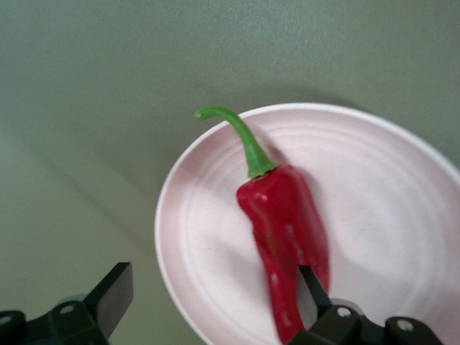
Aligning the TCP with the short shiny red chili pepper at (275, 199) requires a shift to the right.
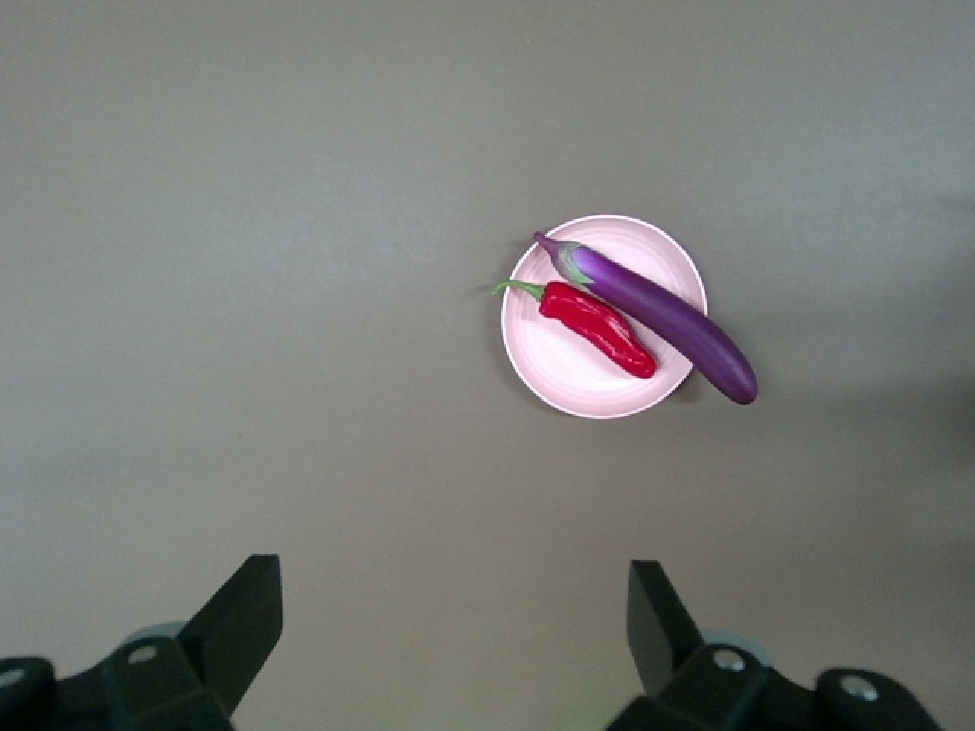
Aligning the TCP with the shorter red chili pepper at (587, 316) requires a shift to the right.
